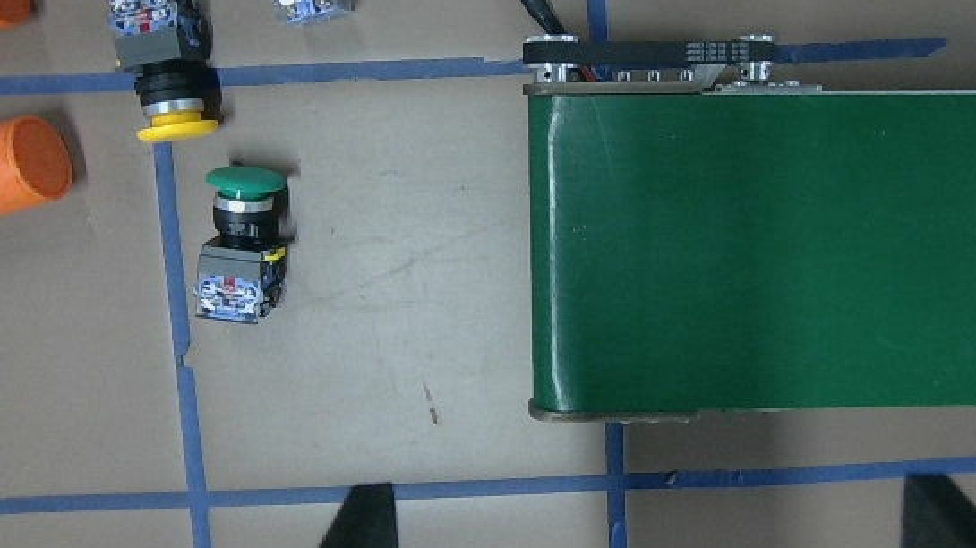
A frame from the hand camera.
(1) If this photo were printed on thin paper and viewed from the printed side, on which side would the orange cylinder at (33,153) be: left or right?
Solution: left
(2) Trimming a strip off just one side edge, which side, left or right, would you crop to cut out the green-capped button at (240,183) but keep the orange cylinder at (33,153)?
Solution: right
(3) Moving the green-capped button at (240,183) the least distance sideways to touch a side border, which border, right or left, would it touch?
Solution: left
